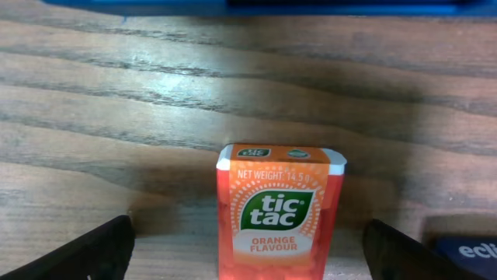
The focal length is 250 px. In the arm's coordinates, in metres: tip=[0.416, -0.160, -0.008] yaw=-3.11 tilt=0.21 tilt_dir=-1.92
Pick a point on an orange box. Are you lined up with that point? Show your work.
Orange box: at (280, 210)
Spot straight below the gripper: (243, 233)
Offset right in the picture ≈ 0.012 m
Offset up in the picture ≈ 0.019 m
Picture right, in the arm's axes = (cos(yaw), sin(yaw)) = (cos(-3.11), sin(-3.11)) = (-1.000, -0.032)
Picture up, in the arm's axes = (-sin(yaw), cos(yaw)) = (0.032, -1.000)
Move = offset right × picture right + offset up × picture up = 0.012 × (-1.000, -0.032) + 0.019 × (0.032, -1.000) = (-0.011, -0.019) m
Goal = tip + move = (0.416, -0.160) + (-0.011, -0.019) = (0.405, -0.179) m
Distance to move = √((-0.011)² + (-0.019)²) = 0.022 m
Lined up (within 0.02 m)? 0.022 ≥ 0.02, so no
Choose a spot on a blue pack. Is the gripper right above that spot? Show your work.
Blue pack: at (468, 250)
Spot straight below the gripper: (243, 233)
Offset right in the picture ≈ 0.080 m
Offset up in the picture ≈ -0.002 m
Picture right, in the arm's axes = (cos(yaw), sin(yaw)) = (cos(-3.11), sin(-3.11)) = (-1.000, -0.032)
Picture up, in the arm's axes = (-sin(yaw), cos(yaw)) = (0.032, -1.000)
Move = offset right × picture right + offset up × picture up = 0.080 × (-1.000, -0.032) + (-0.002) × (0.032, -1.000) = (-0.080, -0.001) m
Goal = tip + move = (0.416, -0.160) + (-0.080, -0.001) = (0.336, -0.161) m
Distance to move = √((-0.080)² + (-0.001)²) = 0.080 m
Lined up (within 0.02 m)? 0.080 ≥ 0.02, so no
